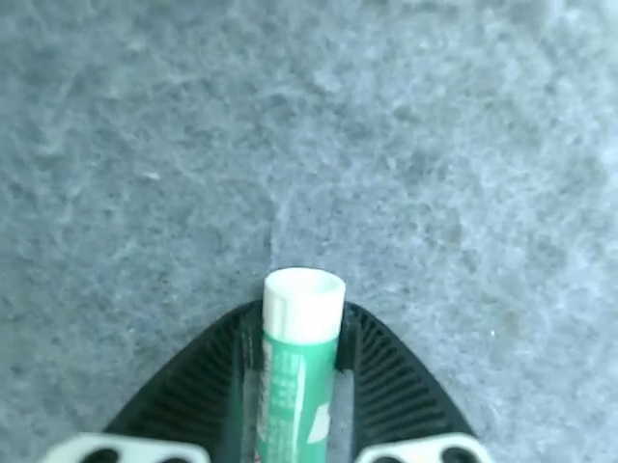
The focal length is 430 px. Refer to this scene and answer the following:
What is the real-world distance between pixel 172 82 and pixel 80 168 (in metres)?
0.03

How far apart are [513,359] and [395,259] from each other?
1.75 inches

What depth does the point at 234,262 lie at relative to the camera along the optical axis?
115 millimetres

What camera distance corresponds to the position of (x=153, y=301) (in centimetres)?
11.8

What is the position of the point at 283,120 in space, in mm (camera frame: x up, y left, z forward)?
(27, 9, 106)

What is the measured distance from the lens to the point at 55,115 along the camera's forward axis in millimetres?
105

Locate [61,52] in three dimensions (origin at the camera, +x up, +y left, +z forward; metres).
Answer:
(0.042, 0.061, 0.102)

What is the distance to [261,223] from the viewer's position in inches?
4.42

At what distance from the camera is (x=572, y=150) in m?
0.11

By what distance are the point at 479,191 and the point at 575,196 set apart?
0.080ft

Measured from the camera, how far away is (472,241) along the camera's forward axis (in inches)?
4.45

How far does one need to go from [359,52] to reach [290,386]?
0.273 feet

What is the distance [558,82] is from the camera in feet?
0.34

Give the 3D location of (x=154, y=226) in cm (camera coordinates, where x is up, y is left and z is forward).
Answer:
(0.2, 4.3, 11.2)

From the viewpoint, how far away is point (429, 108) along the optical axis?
105 millimetres

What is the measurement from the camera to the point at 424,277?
11.5cm

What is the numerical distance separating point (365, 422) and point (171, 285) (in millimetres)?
62
